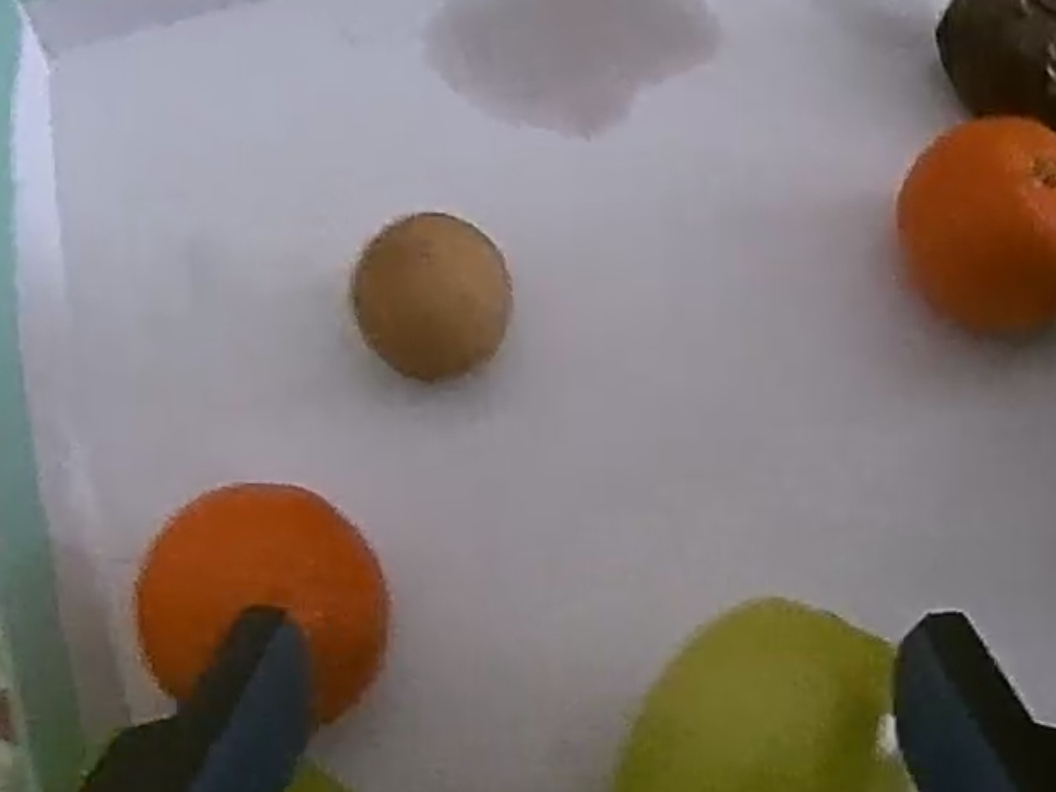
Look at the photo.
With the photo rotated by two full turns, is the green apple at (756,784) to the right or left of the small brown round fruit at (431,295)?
right

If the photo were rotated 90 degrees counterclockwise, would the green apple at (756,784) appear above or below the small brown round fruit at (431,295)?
above

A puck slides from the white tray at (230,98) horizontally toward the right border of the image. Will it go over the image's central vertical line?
yes

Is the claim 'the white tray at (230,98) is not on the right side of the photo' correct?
yes

